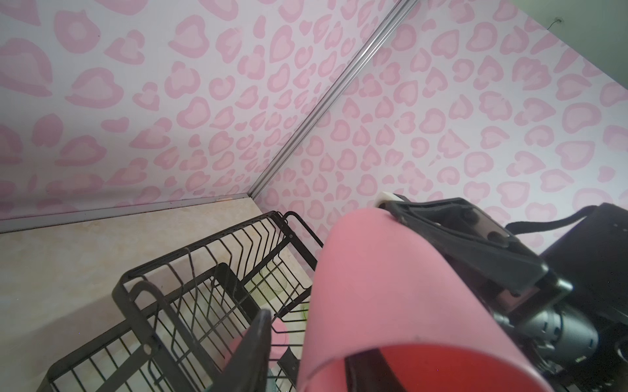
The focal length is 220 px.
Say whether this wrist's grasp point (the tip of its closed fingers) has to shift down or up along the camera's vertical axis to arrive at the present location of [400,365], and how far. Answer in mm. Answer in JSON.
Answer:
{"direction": "down", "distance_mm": 27}

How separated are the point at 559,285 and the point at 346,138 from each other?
69.1 cm

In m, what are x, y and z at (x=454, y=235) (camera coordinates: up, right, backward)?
(-0.020, 0.083, -0.121)

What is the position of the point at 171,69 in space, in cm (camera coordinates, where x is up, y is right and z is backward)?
(19.9, -22.4, -36.6)

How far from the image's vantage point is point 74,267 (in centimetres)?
35.8

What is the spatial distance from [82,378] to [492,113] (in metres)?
0.983

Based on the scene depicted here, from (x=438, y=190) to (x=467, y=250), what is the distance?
0.650m

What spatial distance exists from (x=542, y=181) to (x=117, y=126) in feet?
3.225

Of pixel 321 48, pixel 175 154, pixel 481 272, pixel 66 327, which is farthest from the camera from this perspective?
pixel 321 48

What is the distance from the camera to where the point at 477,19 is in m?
0.609

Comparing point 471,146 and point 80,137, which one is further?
point 471,146

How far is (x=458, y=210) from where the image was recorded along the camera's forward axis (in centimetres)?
15.3

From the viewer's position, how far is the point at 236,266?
0.589m

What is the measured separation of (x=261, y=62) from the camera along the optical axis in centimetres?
48.3

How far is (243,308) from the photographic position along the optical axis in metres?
0.483

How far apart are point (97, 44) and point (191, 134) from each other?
215mm

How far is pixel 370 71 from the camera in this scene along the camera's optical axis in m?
0.722

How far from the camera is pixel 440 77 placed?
0.653 meters

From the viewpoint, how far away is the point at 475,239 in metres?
0.121

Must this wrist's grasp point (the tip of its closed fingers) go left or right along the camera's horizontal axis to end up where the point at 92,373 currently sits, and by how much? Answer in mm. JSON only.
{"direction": "left", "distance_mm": 282}

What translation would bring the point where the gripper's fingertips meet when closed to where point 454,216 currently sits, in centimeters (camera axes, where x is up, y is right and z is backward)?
(3.7, 10.6, -6.0)

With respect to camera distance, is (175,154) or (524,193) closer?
(175,154)

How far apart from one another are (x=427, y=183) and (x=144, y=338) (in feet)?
2.430

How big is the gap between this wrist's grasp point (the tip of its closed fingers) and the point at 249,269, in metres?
0.561

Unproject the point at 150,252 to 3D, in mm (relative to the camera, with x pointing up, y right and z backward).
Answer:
(-110, -323, -457)

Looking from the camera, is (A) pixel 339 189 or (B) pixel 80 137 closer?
(B) pixel 80 137

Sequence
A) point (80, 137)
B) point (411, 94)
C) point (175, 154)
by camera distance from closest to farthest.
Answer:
point (80, 137)
point (175, 154)
point (411, 94)
